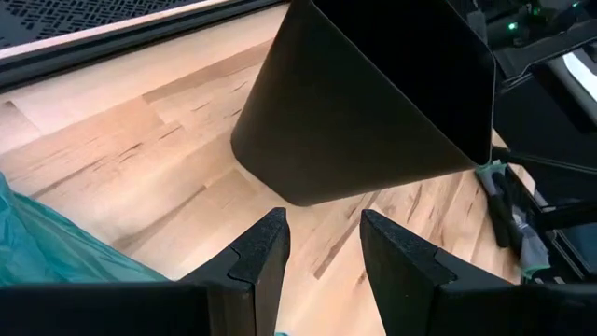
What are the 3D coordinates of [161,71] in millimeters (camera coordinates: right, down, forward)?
(-173, -123, 373)

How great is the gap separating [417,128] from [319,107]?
0.077m

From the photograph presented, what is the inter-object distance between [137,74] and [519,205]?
0.785m

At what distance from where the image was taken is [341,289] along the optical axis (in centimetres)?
39.4

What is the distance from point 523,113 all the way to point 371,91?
144.2 cm

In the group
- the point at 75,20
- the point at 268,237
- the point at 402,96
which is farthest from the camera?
the point at 75,20

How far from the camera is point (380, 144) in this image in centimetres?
24.0

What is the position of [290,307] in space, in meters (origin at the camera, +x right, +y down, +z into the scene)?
(-0.012, 0.159, 0.350)

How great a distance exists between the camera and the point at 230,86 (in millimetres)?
420

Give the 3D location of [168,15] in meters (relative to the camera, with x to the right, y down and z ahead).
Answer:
(-0.175, -0.205, 0.395)

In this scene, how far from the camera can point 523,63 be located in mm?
582

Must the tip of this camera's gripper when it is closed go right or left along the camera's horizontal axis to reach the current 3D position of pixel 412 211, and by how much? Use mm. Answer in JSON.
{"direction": "right", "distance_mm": 185}

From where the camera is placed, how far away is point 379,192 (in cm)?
49.8

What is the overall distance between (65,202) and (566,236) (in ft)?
3.392

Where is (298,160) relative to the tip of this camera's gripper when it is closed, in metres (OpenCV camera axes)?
(-0.012, -0.030, 0.205)

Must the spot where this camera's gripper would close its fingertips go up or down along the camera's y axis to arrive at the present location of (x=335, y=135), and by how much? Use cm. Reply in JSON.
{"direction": "up", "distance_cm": 4.9}

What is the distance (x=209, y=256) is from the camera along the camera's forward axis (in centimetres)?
32.4

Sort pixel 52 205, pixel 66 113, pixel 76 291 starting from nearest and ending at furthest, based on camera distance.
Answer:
pixel 76 291, pixel 52 205, pixel 66 113

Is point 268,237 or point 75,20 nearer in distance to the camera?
point 268,237

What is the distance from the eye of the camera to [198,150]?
361 millimetres

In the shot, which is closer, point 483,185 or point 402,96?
point 402,96

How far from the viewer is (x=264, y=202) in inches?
15.04

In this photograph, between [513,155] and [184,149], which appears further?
[513,155]

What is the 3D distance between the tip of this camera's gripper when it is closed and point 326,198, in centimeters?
24.5

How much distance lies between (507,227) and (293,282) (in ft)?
1.716

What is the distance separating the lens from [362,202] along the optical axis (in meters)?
0.470

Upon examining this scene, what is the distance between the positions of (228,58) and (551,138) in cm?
136.9
